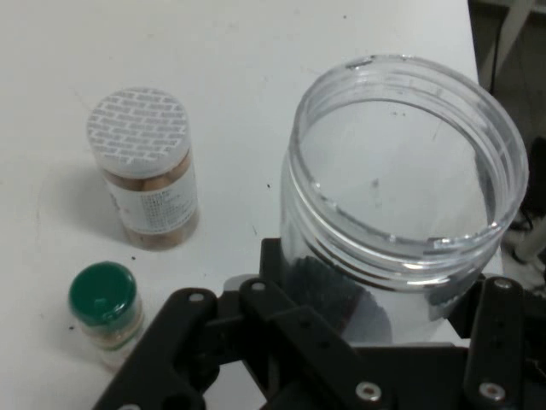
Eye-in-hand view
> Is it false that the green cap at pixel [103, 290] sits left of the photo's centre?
no
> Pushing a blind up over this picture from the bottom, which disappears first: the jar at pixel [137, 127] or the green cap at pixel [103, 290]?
the green cap
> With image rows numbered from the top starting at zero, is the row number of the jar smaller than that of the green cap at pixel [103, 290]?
yes
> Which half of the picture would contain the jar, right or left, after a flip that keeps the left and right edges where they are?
left
